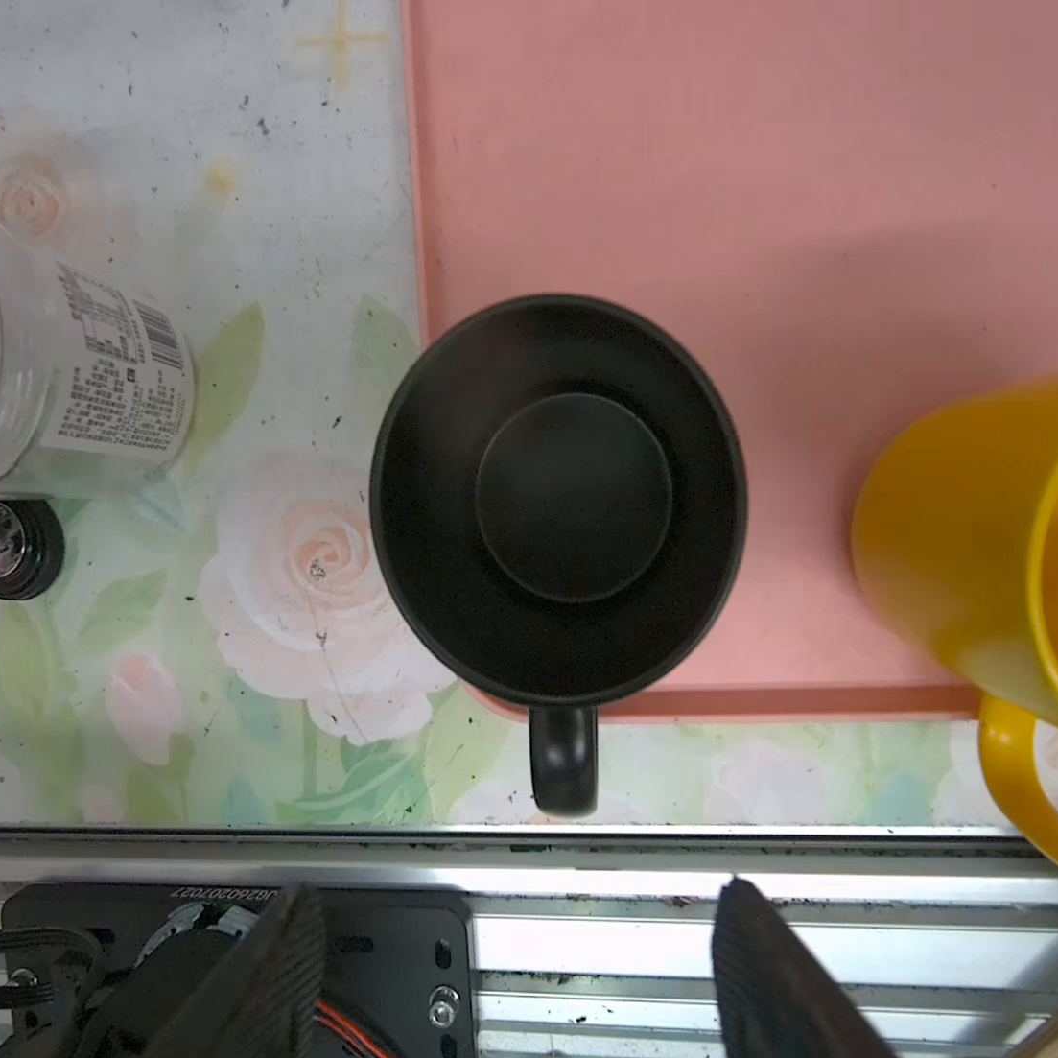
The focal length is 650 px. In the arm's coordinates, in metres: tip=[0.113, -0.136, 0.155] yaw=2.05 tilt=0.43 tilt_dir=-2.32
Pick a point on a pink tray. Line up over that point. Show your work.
Pink tray: pixel (967, 180)
Where the gripper would land: (563, 754)
Offset right in the picture ≈ 0.124 m
Offset up in the picture ≈ 0.156 m
Picture right, in the arm's axes = (cos(yaw), sin(yaw)) = (cos(2.05), sin(2.05)) = (-0.461, 0.887)
Picture up, in the arm's axes = (-sin(yaw), cos(yaw)) = (-0.887, -0.461)
Move = offset right * picture right + offset up * picture up = 0.124 * (-0.461, 0.887) + 0.156 * (-0.887, -0.461) = (-0.196, 0.038) m
Goal = tip + move = (0.113, -0.136) + (-0.196, 0.038) = (-0.083, -0.098) m
Length of the move = sqrt((-0.196)^2 + 0.038^2) = 0.200 m
Lined up before the move (within 0.02 m)? 0.200 >= 0.02, so no
